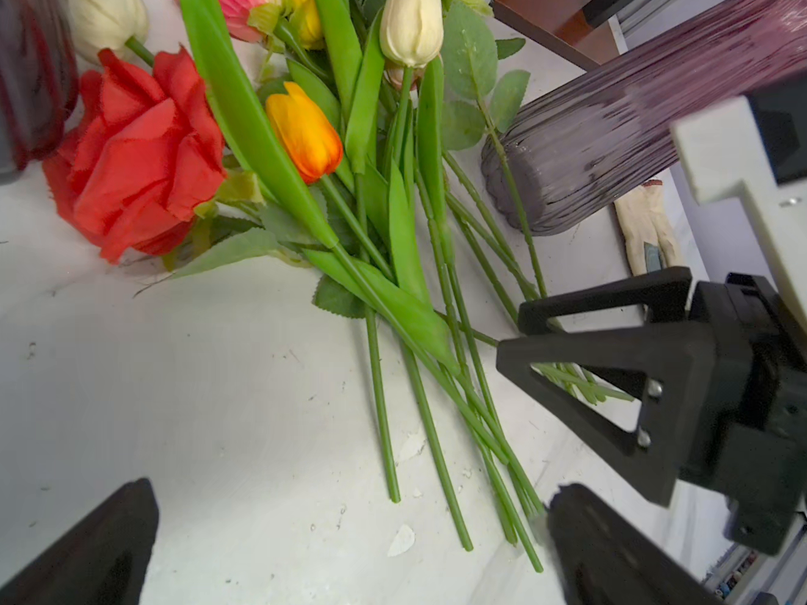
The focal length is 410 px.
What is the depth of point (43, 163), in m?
0.163
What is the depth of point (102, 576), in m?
0.073
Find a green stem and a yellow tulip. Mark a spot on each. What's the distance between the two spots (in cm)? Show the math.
Green stem: pixel (133, 43), depth: about 18.4 cm
Yellow tulip: pixel (304, 132), depth: about 19.6 cm
Difference in the image plane: about 8.2 cm
Depth difference = 19.6 - 18.4 = 1.2 cm
Total distance = sqrt(difference in the image plane^2 + depth difference^2) = sqrt(8.2^2 + 1.2^2) = 8.3 cm
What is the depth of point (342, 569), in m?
0.189
